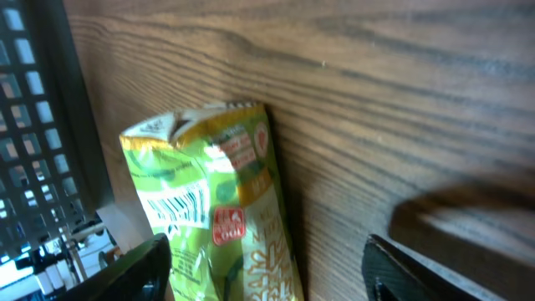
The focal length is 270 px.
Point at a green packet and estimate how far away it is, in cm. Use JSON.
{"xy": [199, 155], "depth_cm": 9.9}
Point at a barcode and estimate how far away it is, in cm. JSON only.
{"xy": [177, 206], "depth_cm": 10.9}
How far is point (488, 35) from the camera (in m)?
0.066
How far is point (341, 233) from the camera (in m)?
0.117
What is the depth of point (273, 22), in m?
0.111
